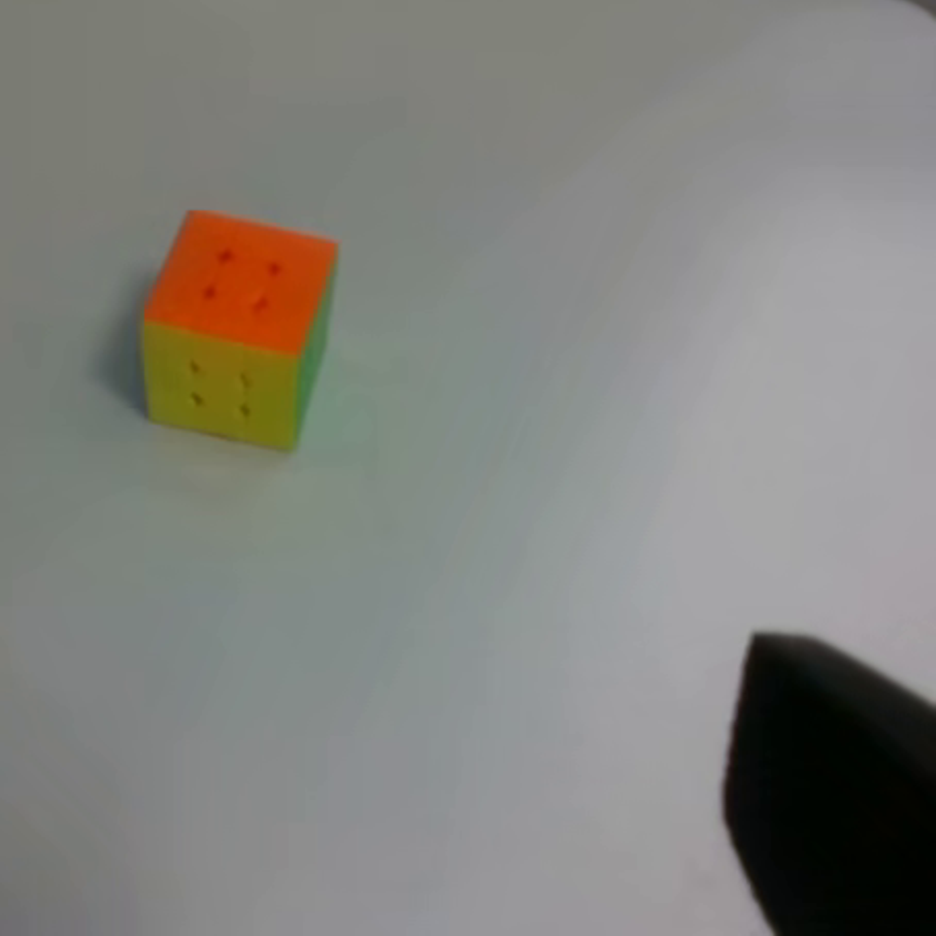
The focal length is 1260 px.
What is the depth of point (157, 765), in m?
0.37
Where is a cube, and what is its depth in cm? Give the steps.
Pixel: (238, 326)
Opposite edges: (210, 434), (257, 222)
Size in the image = sqrt((257 - 210)**2 + (434 - 222)**2) = 217 px
Actual size ~ 7.3 cm
Distance from the camera = focal length * actual size / size in the image = 1260 * 7.3 / 217 = 42.4 cm
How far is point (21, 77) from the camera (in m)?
0.54
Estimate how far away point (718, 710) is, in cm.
38.0
